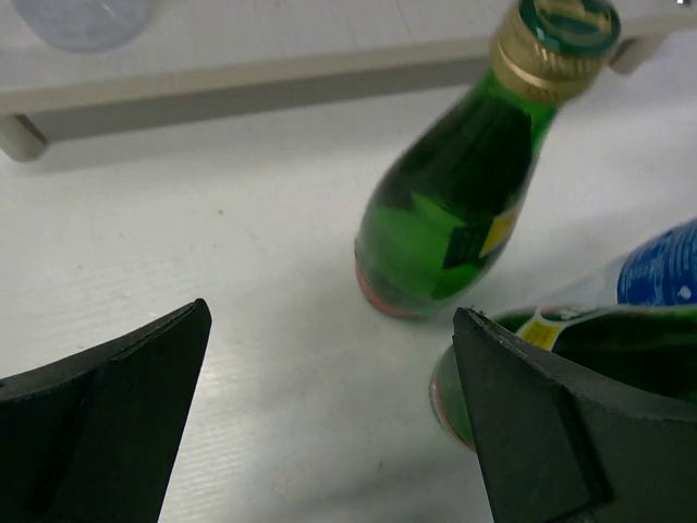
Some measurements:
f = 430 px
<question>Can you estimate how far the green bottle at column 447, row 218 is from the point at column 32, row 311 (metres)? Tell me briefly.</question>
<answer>Roughly 0.237 meters.</answer>
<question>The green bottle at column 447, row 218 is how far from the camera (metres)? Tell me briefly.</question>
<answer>Approximately 0.154 meters.</answer>
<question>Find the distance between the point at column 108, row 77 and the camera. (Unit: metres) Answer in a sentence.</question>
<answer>It's 0.223 meters away.</answer>
